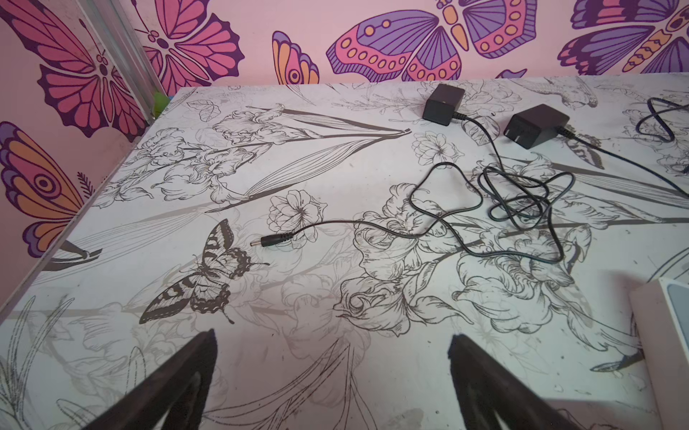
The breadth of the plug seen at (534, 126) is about 3.9 cm.
